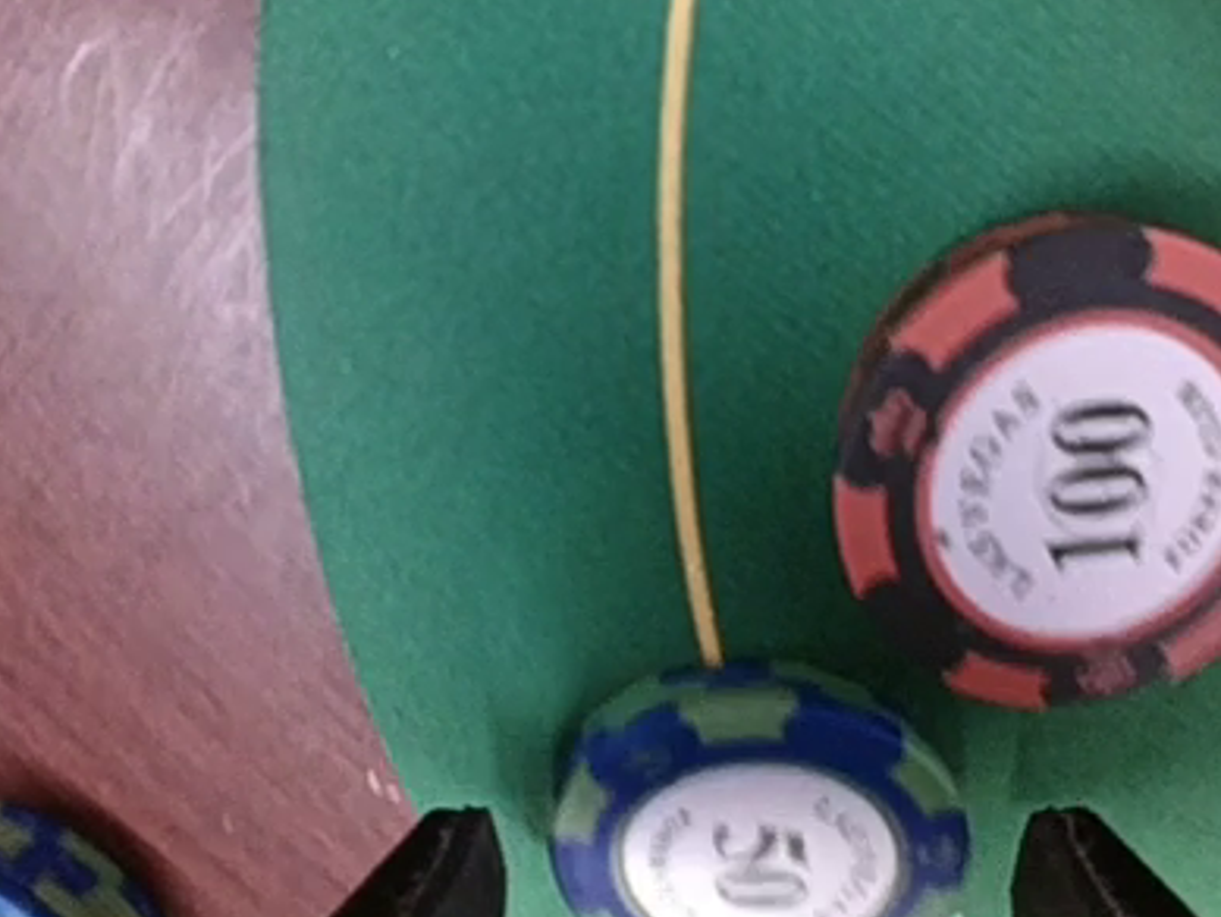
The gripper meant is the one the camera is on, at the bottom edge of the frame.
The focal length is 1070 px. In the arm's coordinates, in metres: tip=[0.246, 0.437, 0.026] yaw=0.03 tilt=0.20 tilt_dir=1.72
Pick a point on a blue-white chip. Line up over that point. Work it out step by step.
Blue-white chip: at (764, 836)
Where the gripper would land: (757, 874)
Gap right in the image ~ 0.000 m
Gap up in the image ~ 0.007 m
Image right, in the arm's axes = (cos(yaw), sin(yaw)) = (cos(0.03), sin(0.03)) = (1.000, 0.030)
Image up, in the arm's axes = (-sin(yaw), cos(yaw)) = (-0.030, 1.000)
Move = gap right * image right + gap up * image up = 0.000 * (1.000, 0.030) + 0.007 * (-0.030, 1.000) = (0.000, 0.007) m
New position = tip + move = (0.246, 0.437) + (0.000, 0.007) = (0.246, 0.444) m
Distance to move = sqrt(0.000**2 + 0.007**2) = 0.007 m
Lined up before the move (within 0.02 m)? 0.007 < 0.02, so yes
